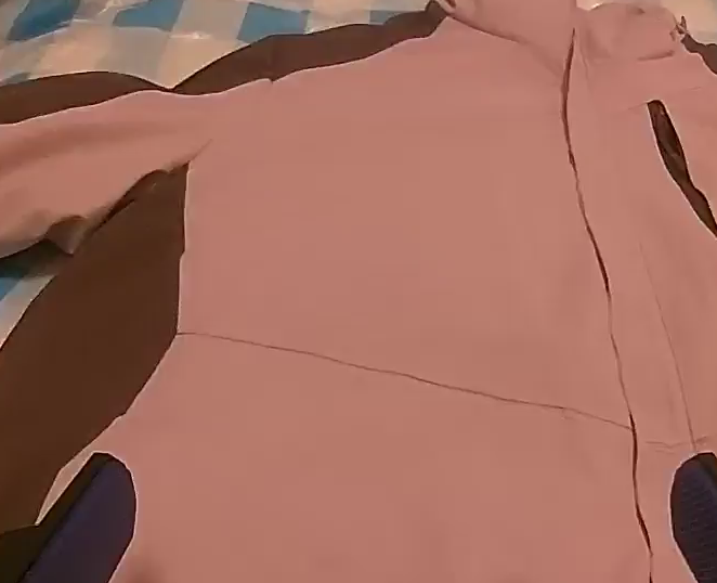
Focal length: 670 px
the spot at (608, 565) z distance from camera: 18 cm.
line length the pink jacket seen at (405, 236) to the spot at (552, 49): 22 cm.
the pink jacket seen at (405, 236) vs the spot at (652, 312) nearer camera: The spot at (652, 312).
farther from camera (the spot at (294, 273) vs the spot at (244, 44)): The spot at (244, 44).
